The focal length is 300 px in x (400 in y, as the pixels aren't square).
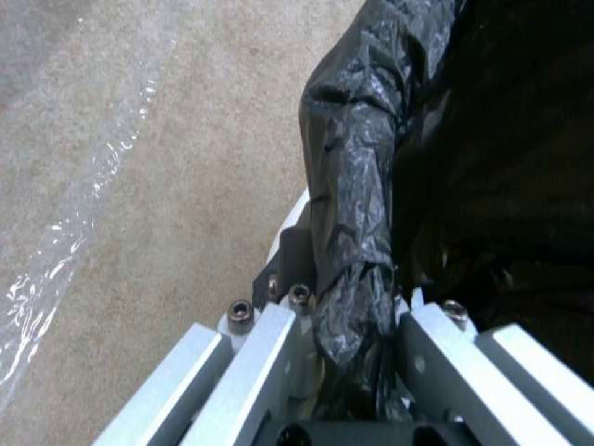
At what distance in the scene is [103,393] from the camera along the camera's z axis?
30.8cm

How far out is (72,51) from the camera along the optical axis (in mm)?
416

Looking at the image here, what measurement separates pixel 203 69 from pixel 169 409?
0.472m

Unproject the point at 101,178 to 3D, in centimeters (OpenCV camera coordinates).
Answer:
(-24.4, -4.1, 37.4)

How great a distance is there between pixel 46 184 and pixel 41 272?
0.082m

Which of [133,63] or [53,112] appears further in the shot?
[133,63]

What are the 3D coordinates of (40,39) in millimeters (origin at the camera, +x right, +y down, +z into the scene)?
(-348, -186, 408)

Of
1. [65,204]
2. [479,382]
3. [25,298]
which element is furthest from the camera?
[65,204]

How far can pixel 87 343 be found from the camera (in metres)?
0.317

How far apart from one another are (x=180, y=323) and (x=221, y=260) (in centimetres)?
7.5

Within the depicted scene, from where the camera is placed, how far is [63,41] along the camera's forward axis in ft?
1.369

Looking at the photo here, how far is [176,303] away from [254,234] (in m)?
0.118

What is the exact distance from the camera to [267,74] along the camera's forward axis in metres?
0.511

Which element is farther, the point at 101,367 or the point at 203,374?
the point at 101,367

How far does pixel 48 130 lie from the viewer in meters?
0.374

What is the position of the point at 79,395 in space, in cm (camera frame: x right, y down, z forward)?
(-21.9, 13.1, 30.1)

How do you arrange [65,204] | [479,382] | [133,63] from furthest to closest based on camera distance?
[133,63], [65,204], [479,382]

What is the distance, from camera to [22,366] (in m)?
0.295

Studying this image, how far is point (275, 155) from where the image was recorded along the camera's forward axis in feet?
1.520

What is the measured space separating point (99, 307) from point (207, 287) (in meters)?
0.116

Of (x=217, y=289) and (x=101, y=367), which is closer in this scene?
(x=101, y=367)

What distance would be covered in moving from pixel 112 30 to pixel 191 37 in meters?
0.112

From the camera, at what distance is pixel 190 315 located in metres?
0.356
